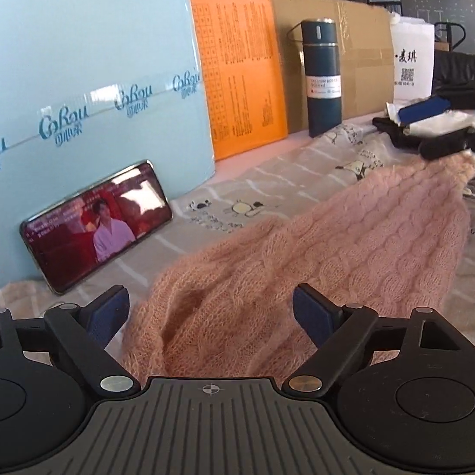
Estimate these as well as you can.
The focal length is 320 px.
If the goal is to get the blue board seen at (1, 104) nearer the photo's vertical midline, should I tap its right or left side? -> left
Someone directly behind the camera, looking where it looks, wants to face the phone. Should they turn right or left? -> left
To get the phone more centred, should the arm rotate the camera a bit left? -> yes
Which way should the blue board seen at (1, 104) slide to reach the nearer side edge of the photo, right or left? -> left
